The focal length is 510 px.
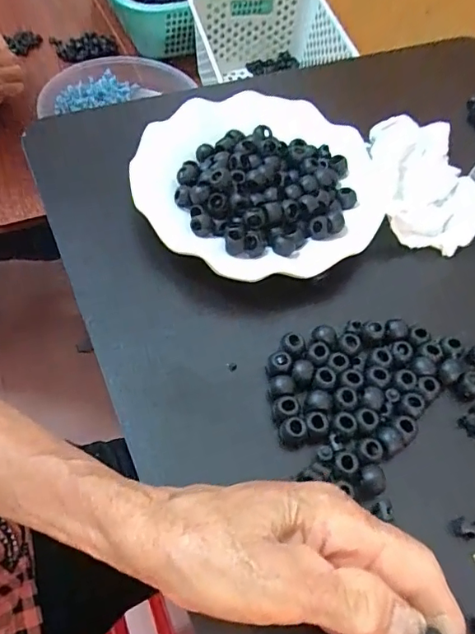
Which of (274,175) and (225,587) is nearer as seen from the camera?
(225,587)

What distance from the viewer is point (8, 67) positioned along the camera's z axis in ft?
2.300

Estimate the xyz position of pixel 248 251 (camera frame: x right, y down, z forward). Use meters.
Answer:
(0.007, -0.043, 0.337)

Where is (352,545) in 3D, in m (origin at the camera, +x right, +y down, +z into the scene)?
(0.044, 0.088, 0.195)

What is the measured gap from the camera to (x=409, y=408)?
0.974 ft

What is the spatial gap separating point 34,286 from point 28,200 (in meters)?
0.565

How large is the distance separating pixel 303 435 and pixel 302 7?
0.716 meters

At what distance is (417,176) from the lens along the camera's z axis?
398 mm

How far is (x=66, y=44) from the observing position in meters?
0.845

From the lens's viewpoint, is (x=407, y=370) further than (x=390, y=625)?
Yes

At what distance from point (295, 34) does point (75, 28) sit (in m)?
0.478

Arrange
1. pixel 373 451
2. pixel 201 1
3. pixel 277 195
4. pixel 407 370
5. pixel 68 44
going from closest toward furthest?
pixel 373 451 → pixel 407 370 → pixel 277 195 → pixel 201 1 → pixel 68 44

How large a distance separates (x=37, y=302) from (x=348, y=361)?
1014mm

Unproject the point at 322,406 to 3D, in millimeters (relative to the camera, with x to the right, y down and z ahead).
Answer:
(48, 51, 290)

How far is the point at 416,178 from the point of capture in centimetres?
39.7

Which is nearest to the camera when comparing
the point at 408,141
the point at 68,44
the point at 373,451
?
the point at 373,451

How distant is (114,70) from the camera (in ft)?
2.521

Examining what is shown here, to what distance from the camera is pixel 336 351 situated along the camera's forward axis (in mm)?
311

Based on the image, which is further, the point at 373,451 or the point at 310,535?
the point at 373,451

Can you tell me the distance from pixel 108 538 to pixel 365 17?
78.1cm

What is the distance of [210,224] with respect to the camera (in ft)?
1.149

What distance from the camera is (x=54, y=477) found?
0.236 meters

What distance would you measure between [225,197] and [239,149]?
1.68 inches
